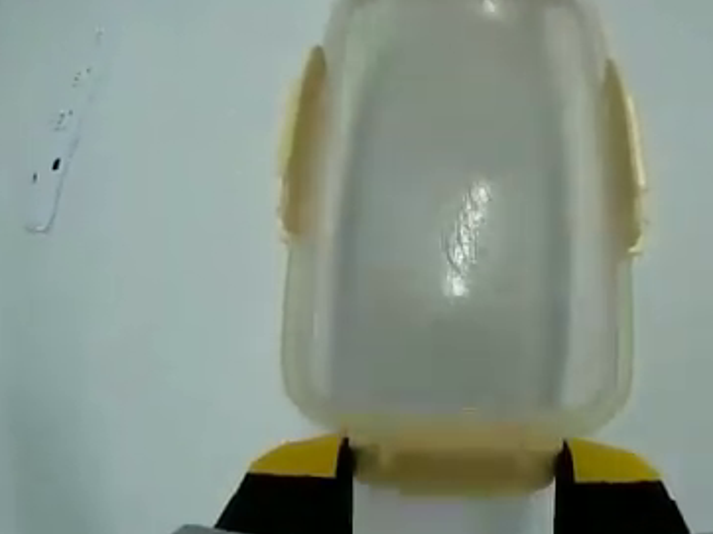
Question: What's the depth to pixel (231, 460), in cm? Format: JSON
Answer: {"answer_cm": 20}

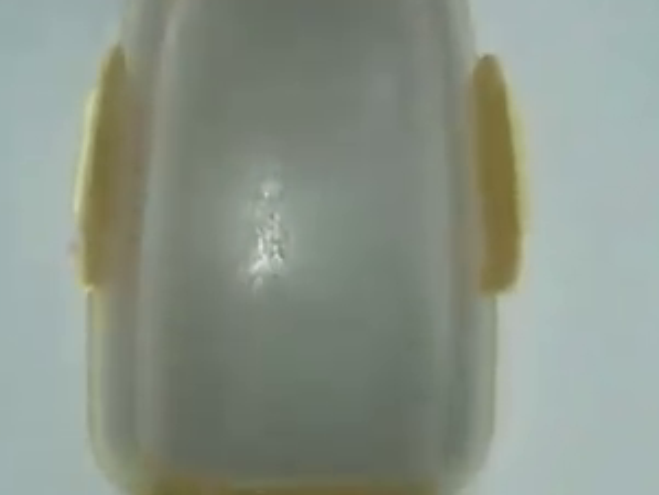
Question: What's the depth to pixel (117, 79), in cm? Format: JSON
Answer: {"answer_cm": 13}

